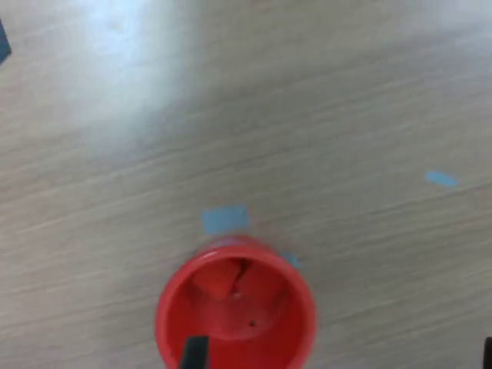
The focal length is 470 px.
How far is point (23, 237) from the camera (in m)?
0.340
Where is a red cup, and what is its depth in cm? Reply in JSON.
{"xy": [236, 294], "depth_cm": 34.5}
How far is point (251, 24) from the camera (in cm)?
32.5
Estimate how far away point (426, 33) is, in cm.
32.9
